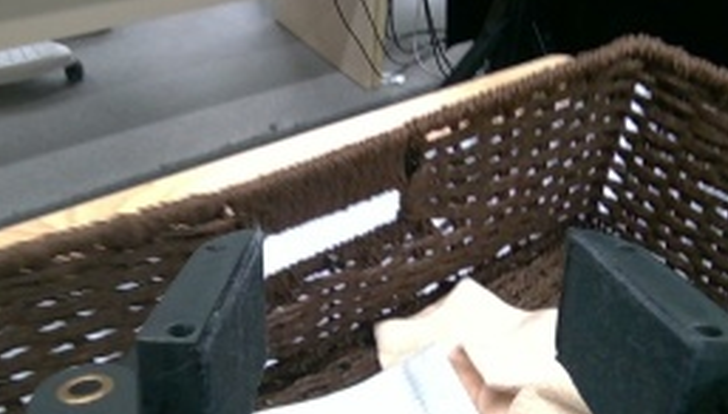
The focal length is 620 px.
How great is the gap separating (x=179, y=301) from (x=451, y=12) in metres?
1.669

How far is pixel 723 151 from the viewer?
11.70 inches

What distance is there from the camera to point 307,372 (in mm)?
288

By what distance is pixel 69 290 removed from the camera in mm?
206

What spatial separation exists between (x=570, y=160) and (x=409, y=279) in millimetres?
112

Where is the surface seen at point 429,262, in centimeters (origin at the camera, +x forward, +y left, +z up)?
(30.1, -3.2, -2.7)

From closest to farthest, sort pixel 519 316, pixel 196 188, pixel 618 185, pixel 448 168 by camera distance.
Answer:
pixel 448 168 < pixel 519 316 < pixel 618 185 < pixel 196 188

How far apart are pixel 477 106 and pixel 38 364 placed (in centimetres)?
20.4

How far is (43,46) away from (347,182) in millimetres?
1786

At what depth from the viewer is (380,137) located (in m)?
0.256

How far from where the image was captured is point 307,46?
2.023 metres

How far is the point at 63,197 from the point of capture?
1.394 m

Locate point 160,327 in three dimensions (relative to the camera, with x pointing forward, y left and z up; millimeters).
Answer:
(72, 24, -14)

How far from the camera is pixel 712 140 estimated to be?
300mm

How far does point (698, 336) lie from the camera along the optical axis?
0.070 meters

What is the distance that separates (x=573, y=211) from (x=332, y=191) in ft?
0.579

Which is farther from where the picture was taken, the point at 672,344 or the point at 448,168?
the point at 448,168

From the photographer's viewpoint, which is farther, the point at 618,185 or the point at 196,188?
the point at 196,188

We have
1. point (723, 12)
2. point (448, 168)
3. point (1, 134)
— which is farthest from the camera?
point (1, 134)

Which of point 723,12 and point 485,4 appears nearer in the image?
point 723,12

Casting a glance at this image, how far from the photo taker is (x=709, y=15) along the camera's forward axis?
129.6cm

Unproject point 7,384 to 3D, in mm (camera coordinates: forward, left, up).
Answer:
(209, 126, -62)
